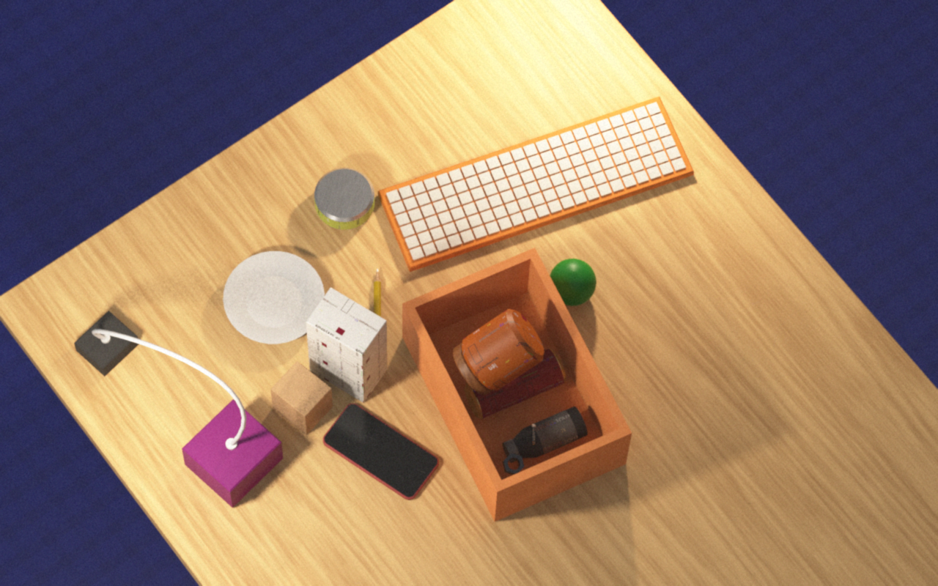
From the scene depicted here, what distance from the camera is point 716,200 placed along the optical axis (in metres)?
4.38

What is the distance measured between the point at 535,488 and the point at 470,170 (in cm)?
50.8

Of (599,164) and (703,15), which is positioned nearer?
(599,164)

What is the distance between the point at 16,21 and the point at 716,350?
5.675 ft

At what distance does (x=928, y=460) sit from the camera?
4.23 metres

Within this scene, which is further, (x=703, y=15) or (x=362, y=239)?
(x=703, y=15)

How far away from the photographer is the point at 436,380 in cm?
416.7

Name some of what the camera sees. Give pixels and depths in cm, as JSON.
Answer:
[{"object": "nut", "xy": [519, 461], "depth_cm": 416.8}, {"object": "keyboard", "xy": [535, 183], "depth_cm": 436.7}]

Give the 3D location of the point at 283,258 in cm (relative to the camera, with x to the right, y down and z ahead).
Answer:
(-26.0, -4.8, 431.3)

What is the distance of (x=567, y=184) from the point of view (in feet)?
14.34

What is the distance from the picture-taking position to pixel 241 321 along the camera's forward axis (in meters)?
4.28

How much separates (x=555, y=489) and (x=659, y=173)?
19.89 inches

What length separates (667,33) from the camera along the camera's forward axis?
17.941ft

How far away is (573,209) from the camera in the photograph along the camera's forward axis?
14.289ft

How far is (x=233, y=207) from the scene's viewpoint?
436.1 centimetres

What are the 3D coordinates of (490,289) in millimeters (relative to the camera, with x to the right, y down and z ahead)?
(30, -5, 4242)

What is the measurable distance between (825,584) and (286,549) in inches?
28.77
